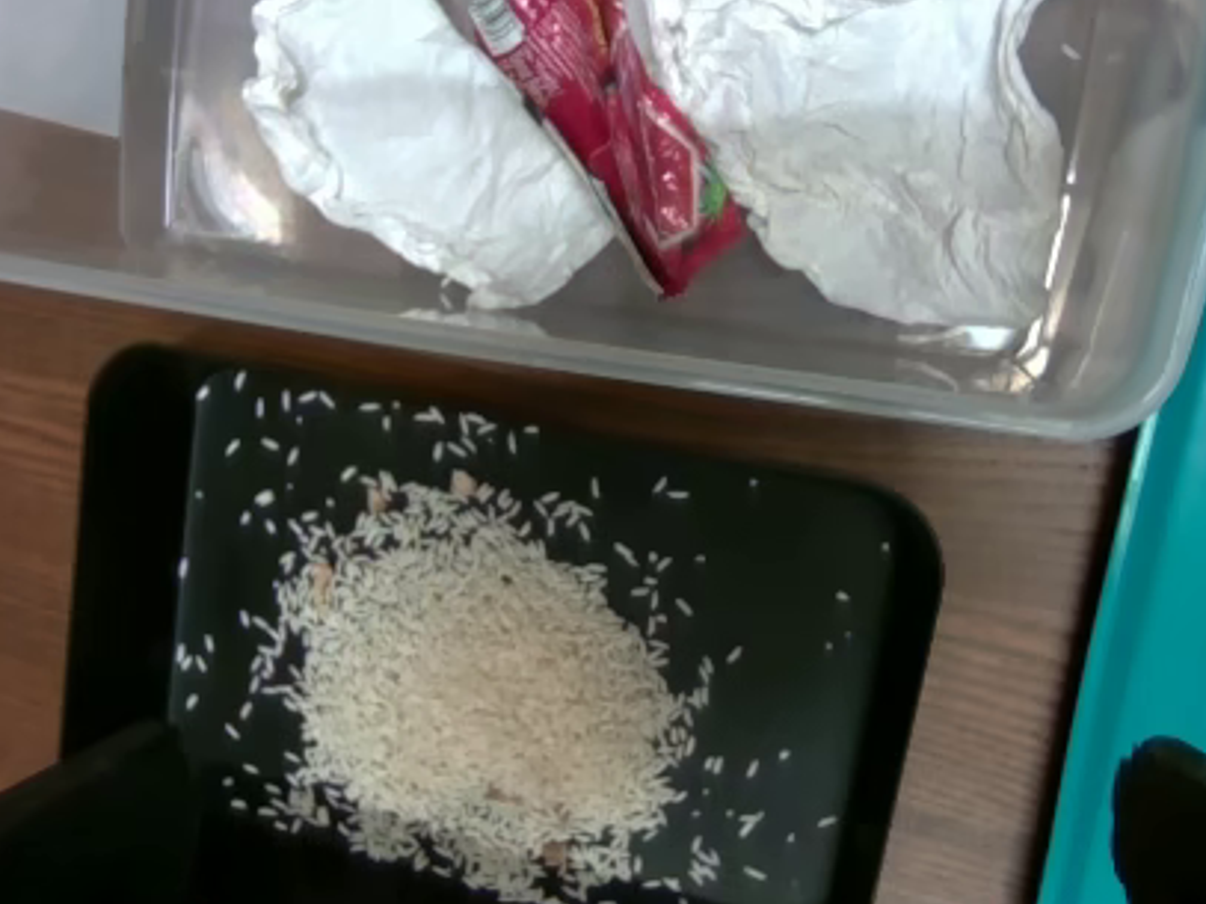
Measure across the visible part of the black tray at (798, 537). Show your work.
True size ≈ 27.5 cm
Opposite edges: (75, 618), (895, 779)
Size in the image = √((895 - 75)² + (779 - 618)²) = 836 px
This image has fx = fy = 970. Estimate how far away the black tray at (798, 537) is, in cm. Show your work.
Depth = focal length · true size / size in the image = 970 · 27.5 / 836 = 31.9 cm
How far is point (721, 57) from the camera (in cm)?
27.0
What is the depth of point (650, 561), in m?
0.31
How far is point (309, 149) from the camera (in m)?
0.30
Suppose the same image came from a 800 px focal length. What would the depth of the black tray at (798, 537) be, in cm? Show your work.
Depth = focal length · true size / size in the image = 800 · 27.5 / 836 = 26.3 cm
